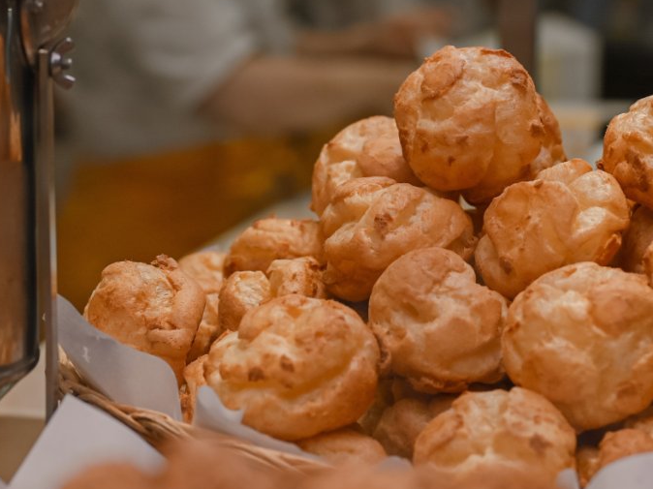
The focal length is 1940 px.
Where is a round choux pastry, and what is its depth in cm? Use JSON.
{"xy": [296, 367], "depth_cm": 88.3}
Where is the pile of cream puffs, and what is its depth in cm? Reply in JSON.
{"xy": [526, 295], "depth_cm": 91.0}
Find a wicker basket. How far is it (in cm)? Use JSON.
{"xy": [170, 433], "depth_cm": 88.2}
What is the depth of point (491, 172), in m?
0.99
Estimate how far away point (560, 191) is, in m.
0.94
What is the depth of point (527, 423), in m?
0.86
